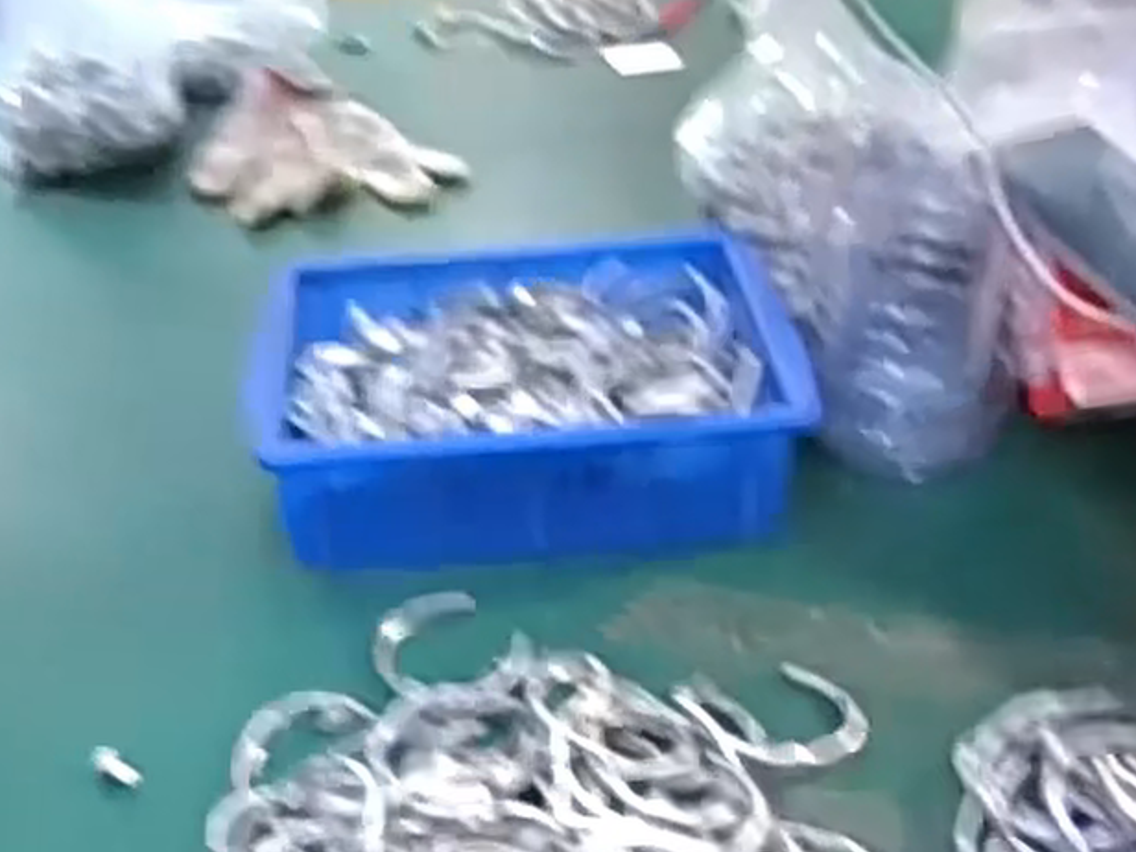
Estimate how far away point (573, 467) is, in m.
0.645
